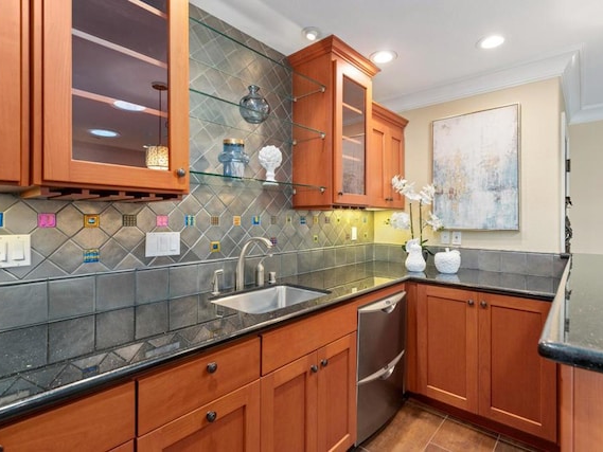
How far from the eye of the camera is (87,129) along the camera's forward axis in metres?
1.06

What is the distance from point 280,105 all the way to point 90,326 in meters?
1.65

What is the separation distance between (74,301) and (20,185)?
0.55 m

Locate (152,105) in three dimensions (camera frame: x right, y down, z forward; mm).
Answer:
(-564, -457, 1225)

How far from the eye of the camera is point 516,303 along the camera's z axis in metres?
1.82

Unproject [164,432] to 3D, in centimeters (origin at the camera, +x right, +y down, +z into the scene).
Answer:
(-40, 60, 94)

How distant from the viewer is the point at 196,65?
5.56ft

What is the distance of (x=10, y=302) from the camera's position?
115cm

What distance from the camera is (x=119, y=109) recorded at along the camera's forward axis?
117 cm

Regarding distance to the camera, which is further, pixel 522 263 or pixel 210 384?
pixel 522 263

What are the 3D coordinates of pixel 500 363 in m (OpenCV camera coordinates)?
(1.18, 0.81, 1.87)

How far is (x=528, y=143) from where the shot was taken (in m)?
2.28

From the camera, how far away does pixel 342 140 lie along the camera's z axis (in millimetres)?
2092

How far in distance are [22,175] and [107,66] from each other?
49cm

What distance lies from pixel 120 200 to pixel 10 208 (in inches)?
13.4

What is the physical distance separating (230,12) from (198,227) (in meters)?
1.19

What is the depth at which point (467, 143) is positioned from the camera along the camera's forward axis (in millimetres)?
2516

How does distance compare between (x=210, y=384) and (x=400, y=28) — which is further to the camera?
(x=400, y=28)

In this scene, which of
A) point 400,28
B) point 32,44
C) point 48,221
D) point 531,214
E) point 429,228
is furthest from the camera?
point 429,228

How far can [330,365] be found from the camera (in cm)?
155

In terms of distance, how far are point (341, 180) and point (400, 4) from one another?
1.00m

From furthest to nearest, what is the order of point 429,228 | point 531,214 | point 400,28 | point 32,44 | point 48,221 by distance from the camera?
point 429,228, point 531,214, point 400,28, point 48,221, point 32,44
